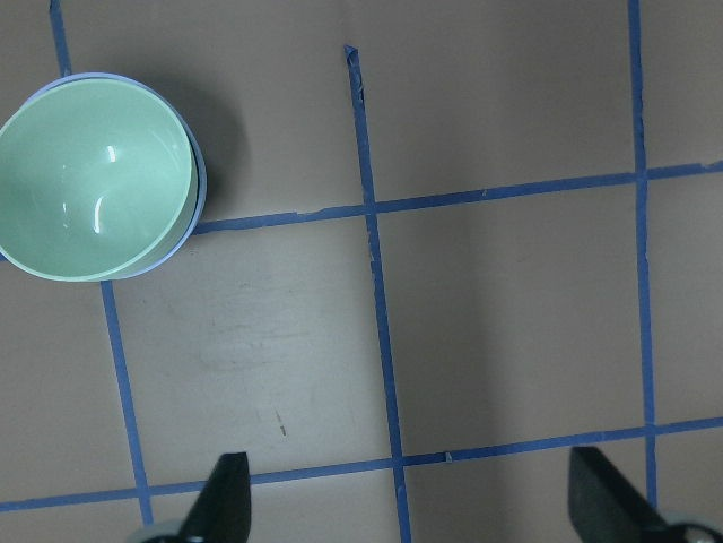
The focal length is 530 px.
In the real scene, the green bowl located at (x=90, y=192) and the spot at pixel (x=167, y=515) are separated by 31.4 cm, point to point.
The distance between the camera and the green bowl located at (x=90, y=192) comes out to 44.8 cm.
Relative to the camera, the spot at pixel (x=672, y=348) sits at a depth of 49.6 cm.
